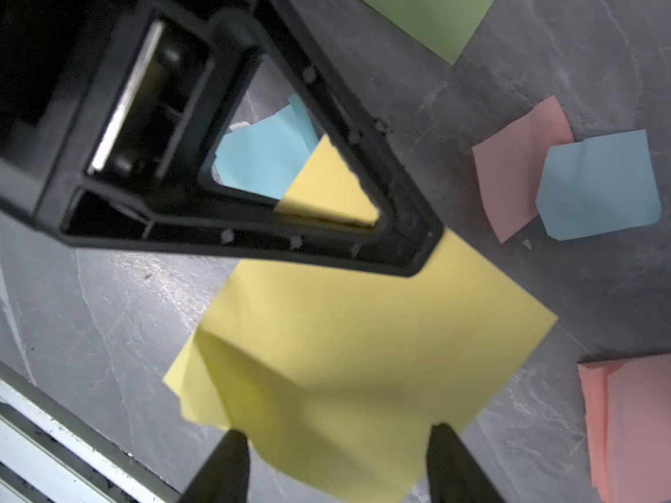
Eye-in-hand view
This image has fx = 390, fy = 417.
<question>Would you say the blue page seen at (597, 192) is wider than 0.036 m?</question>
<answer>Yes.</answer>
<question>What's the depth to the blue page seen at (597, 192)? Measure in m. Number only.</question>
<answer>0.220</answer>
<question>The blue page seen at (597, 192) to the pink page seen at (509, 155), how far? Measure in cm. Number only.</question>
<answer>5.3</answer>
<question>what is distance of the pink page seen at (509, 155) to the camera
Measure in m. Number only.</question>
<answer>0.223</answer>
